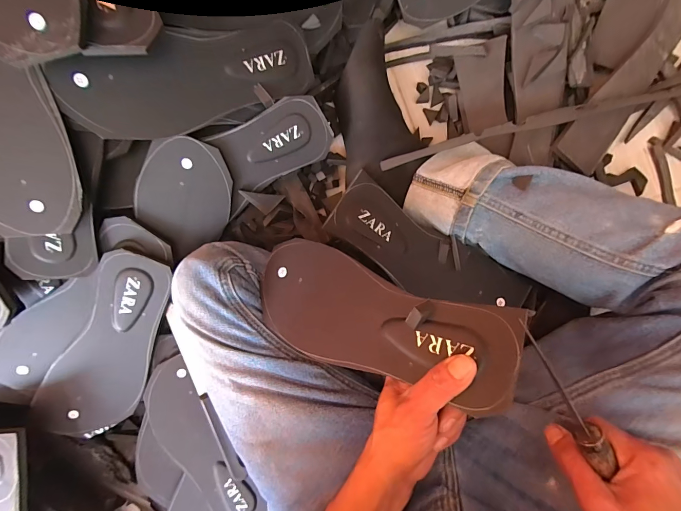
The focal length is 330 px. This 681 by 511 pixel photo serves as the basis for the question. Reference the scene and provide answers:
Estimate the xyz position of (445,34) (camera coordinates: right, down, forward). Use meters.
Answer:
(0.138, -0.291, 0.443)

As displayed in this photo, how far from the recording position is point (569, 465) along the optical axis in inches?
10.03

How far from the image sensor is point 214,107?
36.0 cm

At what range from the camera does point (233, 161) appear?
1.271 ft

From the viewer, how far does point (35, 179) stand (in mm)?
310

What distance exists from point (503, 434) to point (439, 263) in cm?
18.5

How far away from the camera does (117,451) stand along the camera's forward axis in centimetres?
45.8

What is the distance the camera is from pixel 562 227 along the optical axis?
0.334 metres

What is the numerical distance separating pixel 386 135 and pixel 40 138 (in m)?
0.354

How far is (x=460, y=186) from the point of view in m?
0.366

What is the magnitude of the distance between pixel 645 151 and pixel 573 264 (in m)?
0.237

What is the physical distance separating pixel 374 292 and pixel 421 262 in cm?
12.2

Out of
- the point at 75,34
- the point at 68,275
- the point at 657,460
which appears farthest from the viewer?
the point at 68,275

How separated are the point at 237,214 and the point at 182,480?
360 mm

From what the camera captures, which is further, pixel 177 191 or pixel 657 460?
pixel 177 191

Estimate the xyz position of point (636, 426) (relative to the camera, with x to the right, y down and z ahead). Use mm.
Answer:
(254, 148, 287)

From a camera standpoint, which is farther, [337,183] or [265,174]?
[337,183]

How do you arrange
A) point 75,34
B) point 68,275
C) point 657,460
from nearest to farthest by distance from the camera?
1. point 657,460
2. point 75,34
3. point 68,275

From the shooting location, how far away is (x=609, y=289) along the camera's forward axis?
1.091ft

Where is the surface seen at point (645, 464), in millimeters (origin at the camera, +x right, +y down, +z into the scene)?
(207, 142, 227)

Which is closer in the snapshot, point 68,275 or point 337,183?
point 68,275

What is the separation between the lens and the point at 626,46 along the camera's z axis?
0.403 m

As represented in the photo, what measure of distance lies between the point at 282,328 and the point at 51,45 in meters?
0.299
